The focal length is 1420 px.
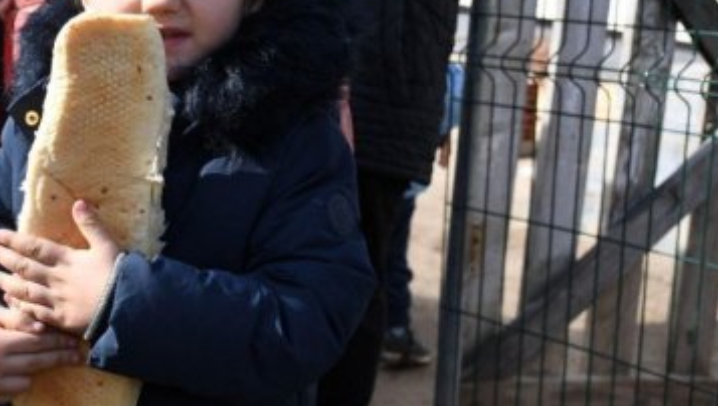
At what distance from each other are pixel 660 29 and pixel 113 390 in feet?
7.31

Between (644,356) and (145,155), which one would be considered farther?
(644,356)

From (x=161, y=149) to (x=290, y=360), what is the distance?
0.98 feet

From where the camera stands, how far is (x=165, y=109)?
5.61 feet

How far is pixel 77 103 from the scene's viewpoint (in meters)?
1.67

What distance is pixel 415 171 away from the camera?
10.2 feet

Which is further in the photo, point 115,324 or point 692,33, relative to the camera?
point 692,33

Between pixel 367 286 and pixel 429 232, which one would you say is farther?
pixel 429 232

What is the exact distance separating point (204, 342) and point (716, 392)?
244 centimetres

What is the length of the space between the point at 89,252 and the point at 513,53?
2.21 metres

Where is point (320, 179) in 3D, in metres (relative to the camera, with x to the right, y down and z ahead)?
(-0.05, -0.03, 1.81)

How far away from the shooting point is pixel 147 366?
1655mm

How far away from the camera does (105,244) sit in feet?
5.46

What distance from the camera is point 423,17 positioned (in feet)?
10.1

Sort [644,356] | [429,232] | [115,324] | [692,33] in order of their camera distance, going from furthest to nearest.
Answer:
[429,232] > [644,356] > [692,33] > [115,324]

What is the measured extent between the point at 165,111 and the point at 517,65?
6.94 ft

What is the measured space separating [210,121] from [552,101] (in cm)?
213

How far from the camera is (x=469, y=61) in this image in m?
3.77

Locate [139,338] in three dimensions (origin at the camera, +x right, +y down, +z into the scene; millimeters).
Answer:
(-253, 157, 1632)

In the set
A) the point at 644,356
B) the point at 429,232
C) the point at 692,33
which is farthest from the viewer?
the point at 429,232

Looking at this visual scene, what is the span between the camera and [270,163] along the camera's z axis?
1.78 m

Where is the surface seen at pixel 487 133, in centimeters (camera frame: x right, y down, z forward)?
(34, -18, 377)

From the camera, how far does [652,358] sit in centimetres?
480
